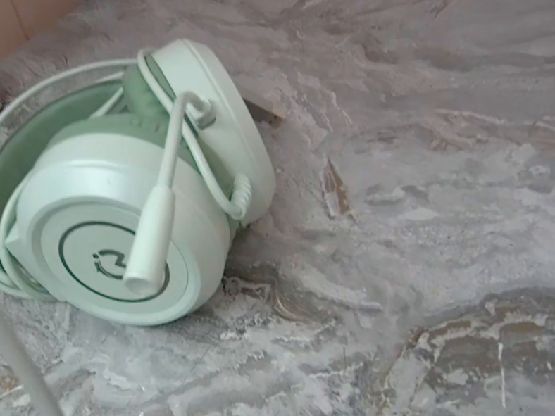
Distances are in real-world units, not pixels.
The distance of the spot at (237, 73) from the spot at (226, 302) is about 9.5 inches.
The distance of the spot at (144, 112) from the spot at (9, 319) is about 5.7 inches.
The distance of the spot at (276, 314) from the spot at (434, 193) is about 4.4 inches.
